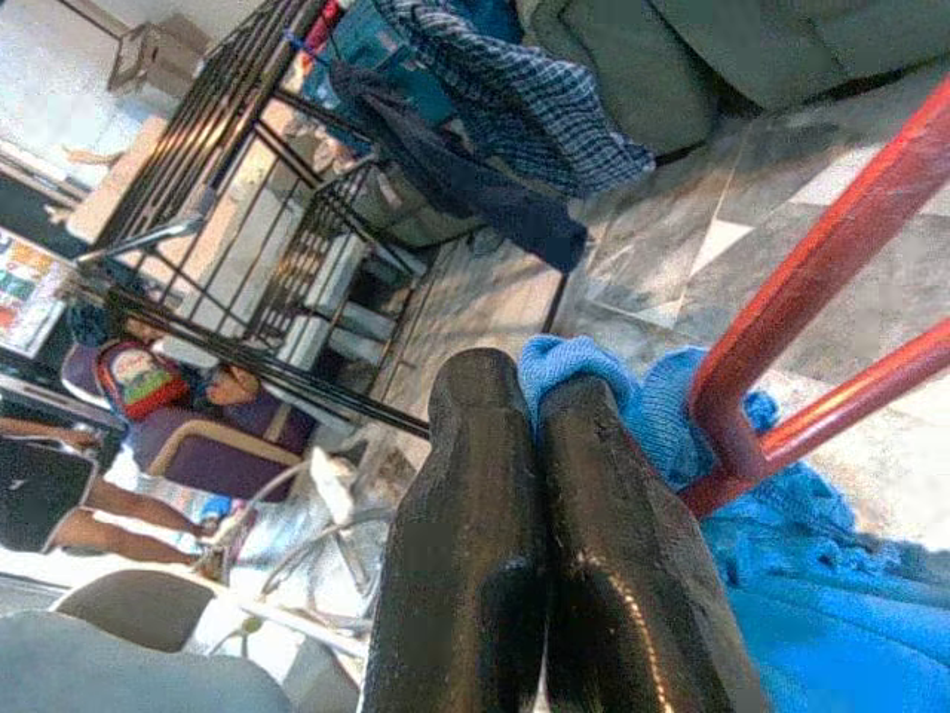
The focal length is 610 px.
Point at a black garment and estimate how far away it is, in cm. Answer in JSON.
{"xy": [420, 152], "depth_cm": 75.4}
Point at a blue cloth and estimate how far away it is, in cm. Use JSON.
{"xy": [846, 635], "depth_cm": 11.3}
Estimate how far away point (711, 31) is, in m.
1.026
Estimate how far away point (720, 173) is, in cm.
123.7
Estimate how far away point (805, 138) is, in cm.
111.6
